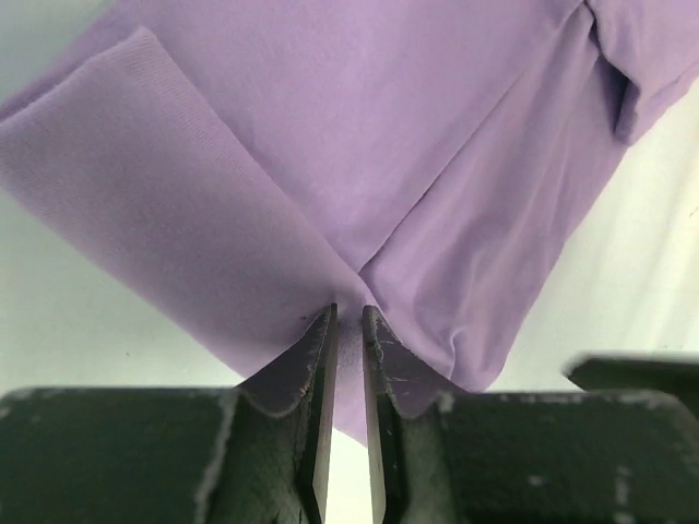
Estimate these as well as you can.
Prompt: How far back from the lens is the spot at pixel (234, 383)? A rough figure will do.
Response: 16 cm

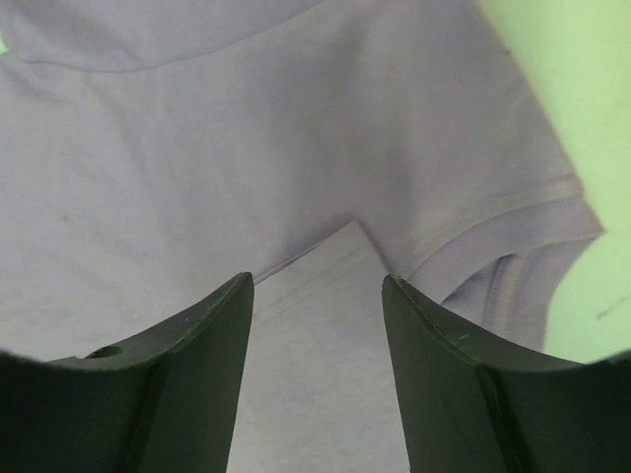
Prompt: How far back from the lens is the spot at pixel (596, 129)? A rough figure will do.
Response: 16 cm

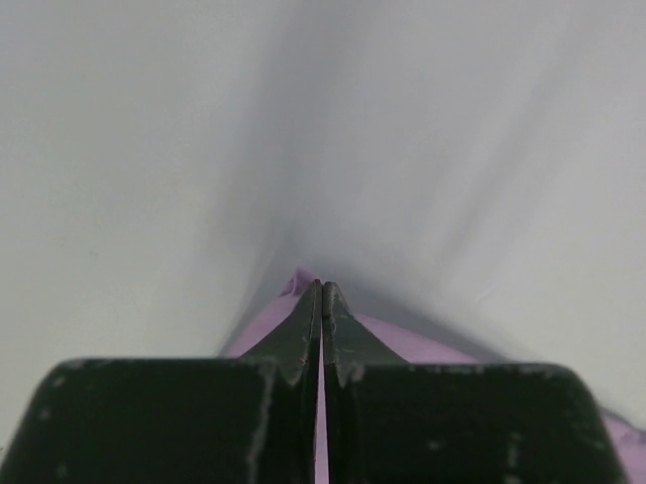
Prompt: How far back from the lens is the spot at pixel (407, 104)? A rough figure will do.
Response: 15 cm

